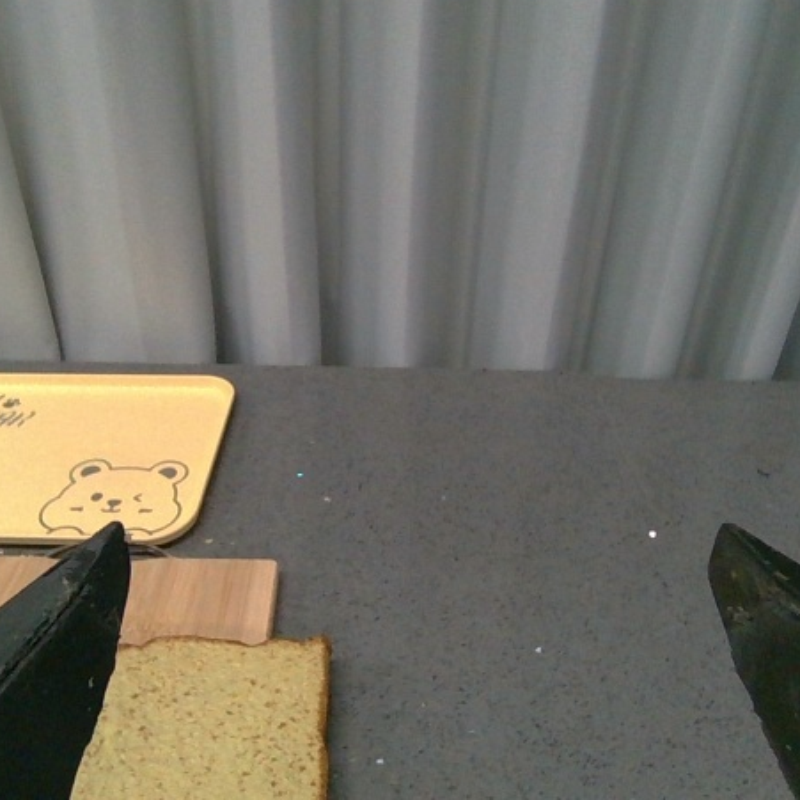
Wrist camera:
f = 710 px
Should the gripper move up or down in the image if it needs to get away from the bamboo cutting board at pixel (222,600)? up
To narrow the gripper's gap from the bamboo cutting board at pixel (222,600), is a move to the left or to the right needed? left
